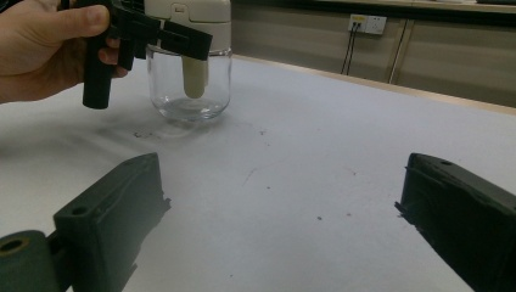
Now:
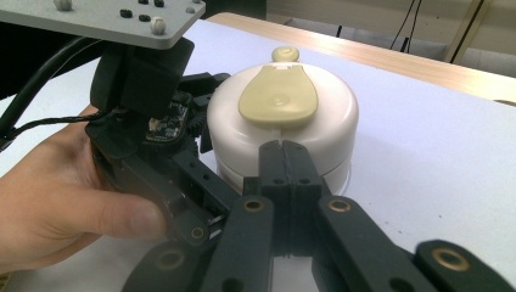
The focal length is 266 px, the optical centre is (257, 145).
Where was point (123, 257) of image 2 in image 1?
[75, 148]
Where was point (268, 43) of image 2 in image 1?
hidden
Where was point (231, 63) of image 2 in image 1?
hidden
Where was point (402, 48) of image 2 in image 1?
hidden
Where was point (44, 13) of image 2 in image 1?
out of view
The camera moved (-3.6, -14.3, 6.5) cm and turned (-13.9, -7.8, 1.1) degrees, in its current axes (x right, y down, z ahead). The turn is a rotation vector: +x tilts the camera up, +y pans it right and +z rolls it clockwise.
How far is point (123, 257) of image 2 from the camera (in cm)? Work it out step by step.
Match in image 1: (75, 148)
Lens distortion: small
Corrected for the turn = (75, 148) rotated by (13.9, 7.8, -1.1) degrees = (120, 88)
Parallax in y = 88 - 257 = -169 px
Pixels from centre = 88 - 145 = -57 px
Depth = (focal length × move down - pixels from centre × move ahead) / parallax = (266 × (-14.3) - (-57) × 6.5) / (-169) = (-3803.8 - (-370.5)) / (-169) = -3433.3 / (-169) = 20.3 cm
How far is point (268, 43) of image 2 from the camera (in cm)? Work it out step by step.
Match in image 1: hidden, so can't triangulate
Depth by eye ≈ 42.6 cm
